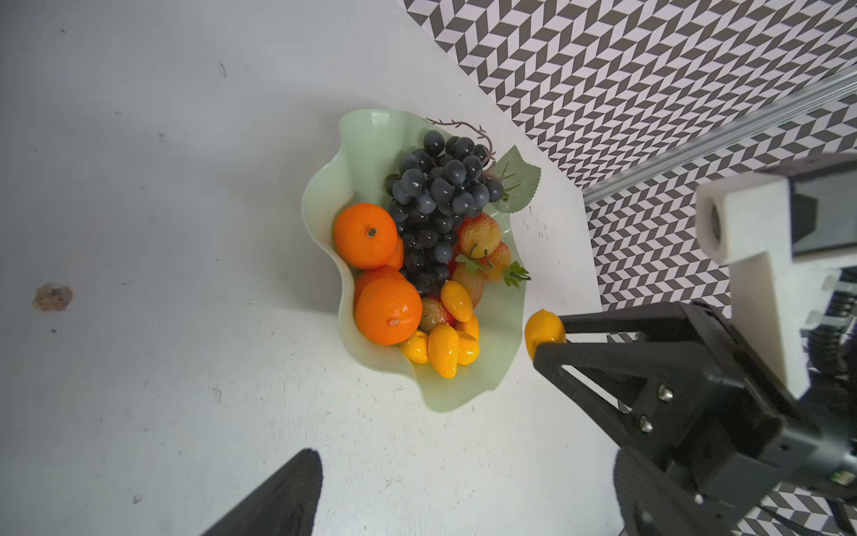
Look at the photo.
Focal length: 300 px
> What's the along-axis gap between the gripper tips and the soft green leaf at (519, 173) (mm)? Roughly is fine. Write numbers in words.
Two hundred thirty-two millimetres.
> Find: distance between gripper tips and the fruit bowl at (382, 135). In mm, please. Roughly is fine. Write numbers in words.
Two hundred thirteen millimetres.
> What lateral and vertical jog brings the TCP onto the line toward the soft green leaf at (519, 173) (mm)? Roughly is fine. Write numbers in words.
Right sixty-five millimetres, up forty-seven millimetres.
